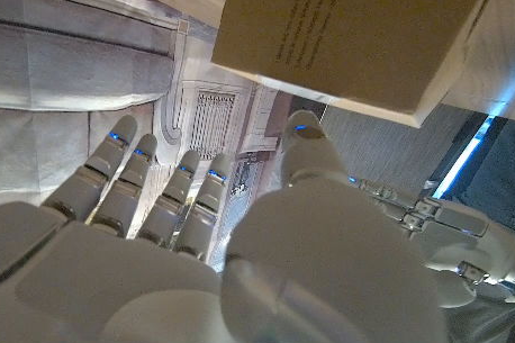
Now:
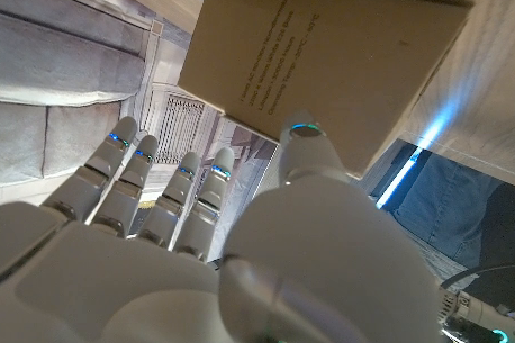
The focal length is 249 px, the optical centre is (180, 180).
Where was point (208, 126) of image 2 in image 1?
[240, 119]
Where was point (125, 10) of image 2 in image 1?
[152, 14]
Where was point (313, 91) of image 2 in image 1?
[352, 36]
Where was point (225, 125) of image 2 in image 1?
[257, 115]
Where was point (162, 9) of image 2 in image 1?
[187, 6]
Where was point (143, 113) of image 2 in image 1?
[175, 111]
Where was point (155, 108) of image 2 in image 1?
[186, 105]
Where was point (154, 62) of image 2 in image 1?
[183, 60]
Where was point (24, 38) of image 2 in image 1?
[66, 51]
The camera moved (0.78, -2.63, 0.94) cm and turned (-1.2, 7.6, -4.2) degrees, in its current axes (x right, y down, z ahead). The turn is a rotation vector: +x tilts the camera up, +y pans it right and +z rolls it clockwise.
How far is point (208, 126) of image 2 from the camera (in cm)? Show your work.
In image 1: (240, 119)
Lens distortion: small
With the camera's turn undone = (240, 119) rotated by (1.2, -7.6, 4.2) degrees = (211, 118)
Shift in y = 118 - 126 = -8 px, too small to triangulate
Estimated depth ≈ 81.4 cm
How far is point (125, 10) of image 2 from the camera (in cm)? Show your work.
In image 1: (152, 14)
Lens distortion: small, but non-square pixels can throw off triangulation
Estimated depth ≈ 48.9 cm
